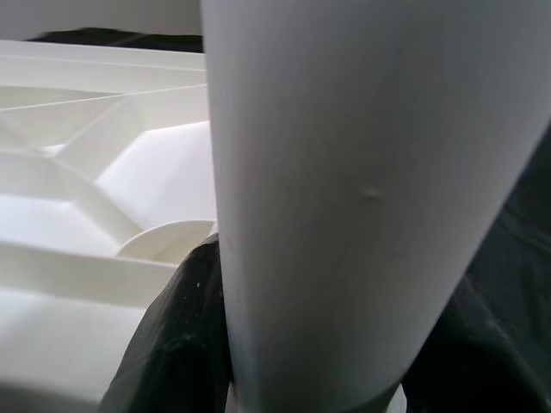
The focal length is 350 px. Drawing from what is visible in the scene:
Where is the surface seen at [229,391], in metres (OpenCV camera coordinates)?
(-0.009, 0.037, 0.068)

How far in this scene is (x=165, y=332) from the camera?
0.056m

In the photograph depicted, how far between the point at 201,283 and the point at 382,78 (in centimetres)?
4.5

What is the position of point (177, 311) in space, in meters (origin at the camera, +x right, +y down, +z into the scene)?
(-0.017, 0.018, 0.059)

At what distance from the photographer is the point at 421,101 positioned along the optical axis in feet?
0.139

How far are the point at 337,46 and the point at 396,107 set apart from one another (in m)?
0.010

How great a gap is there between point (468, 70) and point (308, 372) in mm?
50

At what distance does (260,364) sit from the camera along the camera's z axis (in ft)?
0.196

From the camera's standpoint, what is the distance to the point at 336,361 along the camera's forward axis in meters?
0.055

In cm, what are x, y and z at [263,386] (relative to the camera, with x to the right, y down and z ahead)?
(-0.2, 3.3, 6.2)

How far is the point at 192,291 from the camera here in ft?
0.202

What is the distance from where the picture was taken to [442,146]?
1.78 inches

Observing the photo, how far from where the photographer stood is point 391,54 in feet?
0.132

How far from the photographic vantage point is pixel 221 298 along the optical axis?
6.1cm

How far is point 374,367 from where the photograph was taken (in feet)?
0.184

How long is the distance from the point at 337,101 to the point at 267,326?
1.41 inches

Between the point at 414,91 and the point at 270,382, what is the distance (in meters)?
0.052
